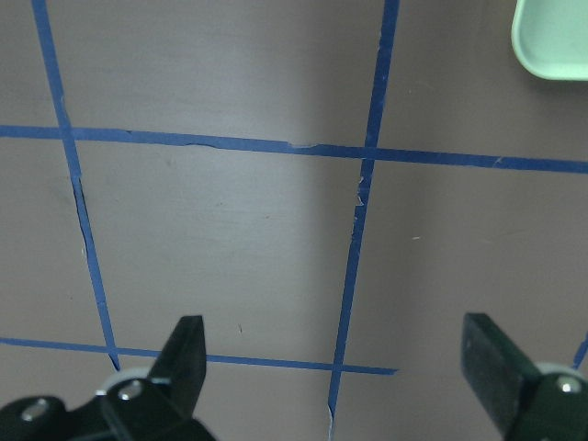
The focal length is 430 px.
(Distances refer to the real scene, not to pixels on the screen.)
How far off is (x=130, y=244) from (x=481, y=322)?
328 millimetres

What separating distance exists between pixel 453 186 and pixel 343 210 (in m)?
0.091

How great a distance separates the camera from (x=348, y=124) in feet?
1.066

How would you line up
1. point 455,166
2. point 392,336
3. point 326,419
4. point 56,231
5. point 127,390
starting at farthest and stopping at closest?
point 326,419 > point 392,336 > point 56,231 > point 455,166 > point 127,390

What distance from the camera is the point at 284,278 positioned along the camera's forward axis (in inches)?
15.58

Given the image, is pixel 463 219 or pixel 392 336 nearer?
pixel 463 219

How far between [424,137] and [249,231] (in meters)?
0.162

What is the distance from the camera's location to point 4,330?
445 millimetres

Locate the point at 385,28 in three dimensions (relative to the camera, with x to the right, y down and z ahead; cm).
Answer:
(5.7, -13.0, 29.2)

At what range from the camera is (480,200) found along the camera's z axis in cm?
35.0

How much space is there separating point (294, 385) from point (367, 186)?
0.244 metres

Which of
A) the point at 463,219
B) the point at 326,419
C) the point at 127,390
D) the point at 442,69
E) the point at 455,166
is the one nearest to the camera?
the point at 127,390

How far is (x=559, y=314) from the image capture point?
40.3 cm

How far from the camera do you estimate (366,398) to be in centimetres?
47.0

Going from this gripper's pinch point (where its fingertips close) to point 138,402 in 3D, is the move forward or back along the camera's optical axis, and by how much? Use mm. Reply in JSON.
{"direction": "back", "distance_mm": 65}

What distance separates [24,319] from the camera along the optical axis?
0.436m

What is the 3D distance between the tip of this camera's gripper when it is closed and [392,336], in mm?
288

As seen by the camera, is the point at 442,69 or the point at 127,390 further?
the point at 442,69

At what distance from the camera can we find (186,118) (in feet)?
1.075

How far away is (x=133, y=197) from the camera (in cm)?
36.2

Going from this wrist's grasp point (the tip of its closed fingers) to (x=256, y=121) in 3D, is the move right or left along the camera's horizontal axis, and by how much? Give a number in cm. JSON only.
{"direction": "left", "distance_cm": 4.5}

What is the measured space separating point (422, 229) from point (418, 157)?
65mm

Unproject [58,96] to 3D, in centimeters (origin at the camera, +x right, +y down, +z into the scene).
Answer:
(-18.4, -9.3, 32.4)

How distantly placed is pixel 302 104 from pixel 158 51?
10.9cm

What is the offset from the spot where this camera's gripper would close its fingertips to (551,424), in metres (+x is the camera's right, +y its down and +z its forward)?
(0.037, 0.001, -0.077)

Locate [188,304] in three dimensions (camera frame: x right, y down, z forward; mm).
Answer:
(-109, 83, 416)

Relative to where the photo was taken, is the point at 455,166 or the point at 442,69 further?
the point at 455,166
